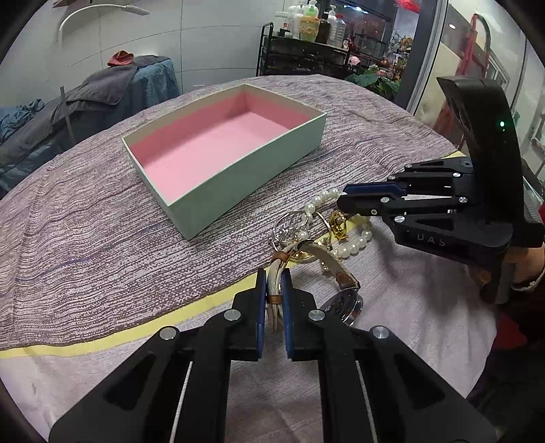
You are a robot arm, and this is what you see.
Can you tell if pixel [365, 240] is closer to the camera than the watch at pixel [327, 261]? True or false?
False.
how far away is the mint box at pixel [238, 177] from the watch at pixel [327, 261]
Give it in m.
0.098
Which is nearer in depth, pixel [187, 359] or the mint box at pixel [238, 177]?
pixel [187, 359]
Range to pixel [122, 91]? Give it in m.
0.501
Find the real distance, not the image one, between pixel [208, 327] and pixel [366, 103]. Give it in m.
0.529
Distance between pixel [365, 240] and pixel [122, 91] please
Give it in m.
0.855
